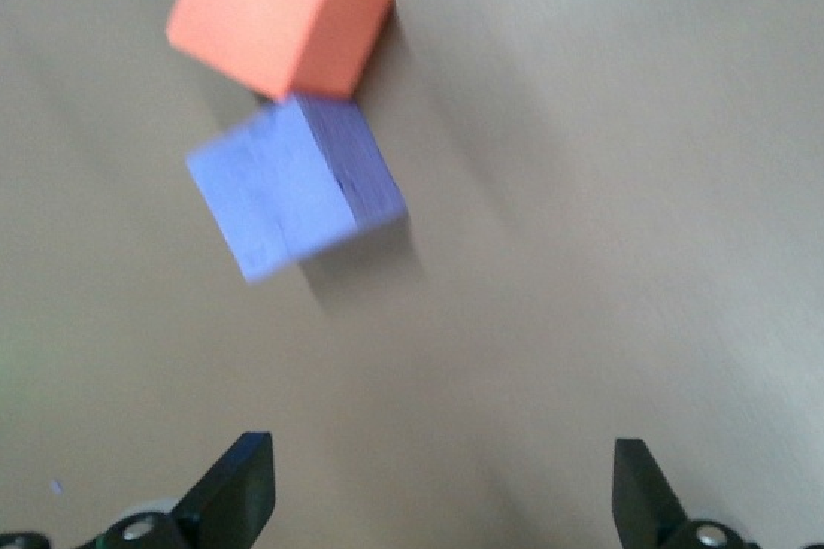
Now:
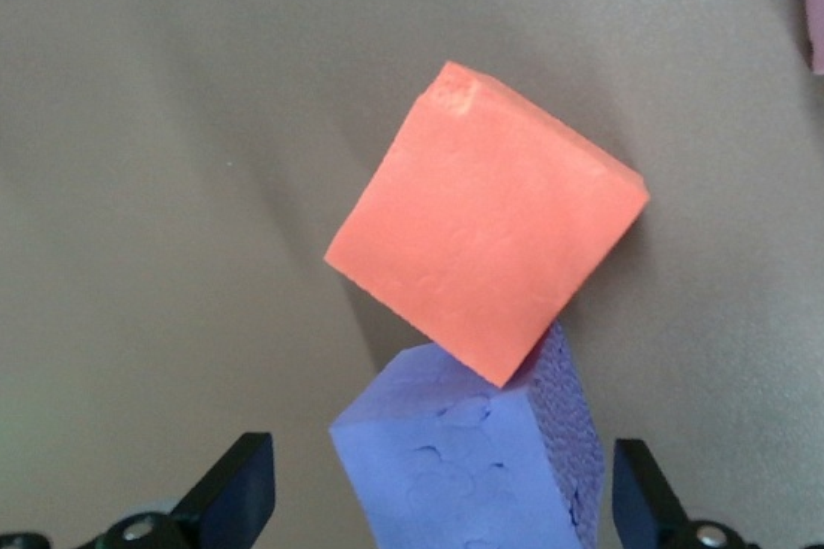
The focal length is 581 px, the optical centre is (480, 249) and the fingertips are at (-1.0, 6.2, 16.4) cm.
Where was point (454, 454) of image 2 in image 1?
[261, 154]
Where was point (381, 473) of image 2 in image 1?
[220, 181]
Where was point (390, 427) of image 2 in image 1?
[222, 148]
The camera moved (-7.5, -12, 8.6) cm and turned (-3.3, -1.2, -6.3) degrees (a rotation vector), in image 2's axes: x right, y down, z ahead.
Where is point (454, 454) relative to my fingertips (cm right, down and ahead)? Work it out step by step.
Match in image 1: (261, 154)
Lens distortion: small
With the camera's turn undone = (261, 154) rotated by (3.3, 1.2, 6.3) degrees = (286, 97)
Parallax in y = 97 - 454 = -357 px
Pixels from centre = 97 - 249 = -152 px
Depth = (focal length · move down - pixels from centre · move ahead) / parallax = (581 · (-12) - (-152) · 8.6) / (-357) = (-6972 - (-1307.2)) / (-357) = -5664.8 / (-357) = 15.9 cm
Right of the camera = (x - centre x) · depth / focal length = (454 - 480) · 15.9 / 581 = -0.7 cm
Down from the camera = (y - centre y) · depth / focal length = (454 - 249) · 15.9 / 581 = 5.6 cm
From the fingertips = (right, down, depth) - fingertips = (-0.7, 5.6, 15.9) - (-1.0, 6.2, 16.4) = (0.3, -0.6, -0.5) cm
If I closed now, would that point be between the fingertips? yes
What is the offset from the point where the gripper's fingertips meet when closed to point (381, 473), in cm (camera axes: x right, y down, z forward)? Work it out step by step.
Match in image 1: (220, 181)
Lens distortion: small
With the camera's turn undone = (220, 181) rotated by (3.3, 1.2, 6.3) degrees = (243, 120)
Parallax in y = 120 - 473 = -353 px
Pixels from centre = 120 - 249 = -129 px
Depth = (focal length · move down - pixels from centre · move ahead) / parallax = (581 · (-12) - (-129) · 8.6) / (-353) = (-6972 - (-1109.4)) / (-353) = -5862.6 / (-353) = 16.6 cm
Right of the camera = (x - centre x) · depth / focal length = (381 - 480) · 16.6 / 581 = -2.8 cm
Down from the camera = (y - centre y) · depth / focal length = (473 - 249) · 16.6 / 581 = 6.4 cm
From the fingertips = (right, down, depth) - fingertips = (-2.8, 6.4, 16.6) - (-1.0, 6.2, 16.4) = (-1.8, 0.2, 0.2) cm
If I closed now, would that point be between the fingertips? yes
